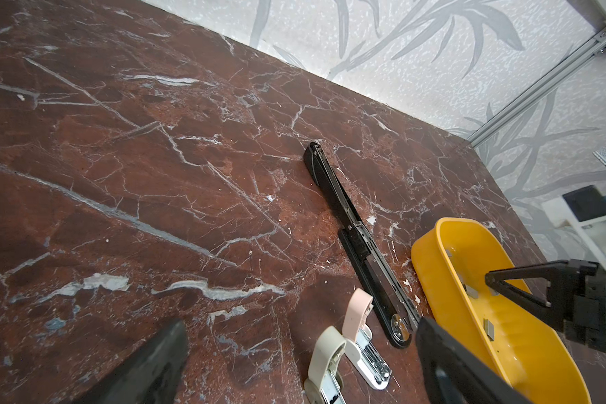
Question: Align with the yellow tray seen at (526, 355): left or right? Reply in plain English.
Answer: For the yellow tray, it's right.

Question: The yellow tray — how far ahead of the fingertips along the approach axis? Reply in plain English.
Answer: I'd say 0.144 m.

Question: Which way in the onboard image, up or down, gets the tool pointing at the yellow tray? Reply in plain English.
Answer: Down from the camera's view.

